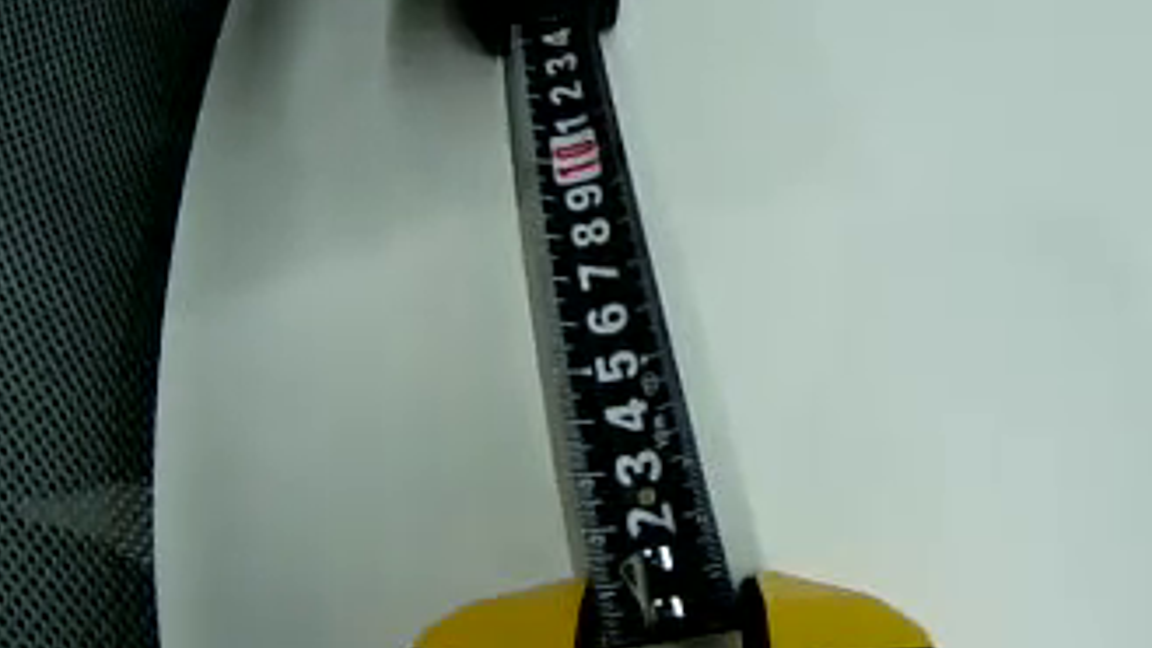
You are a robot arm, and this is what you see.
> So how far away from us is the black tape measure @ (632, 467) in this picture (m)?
Approx. 0.121 m.
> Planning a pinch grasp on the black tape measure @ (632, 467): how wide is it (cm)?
Approx. 2.4 cm.
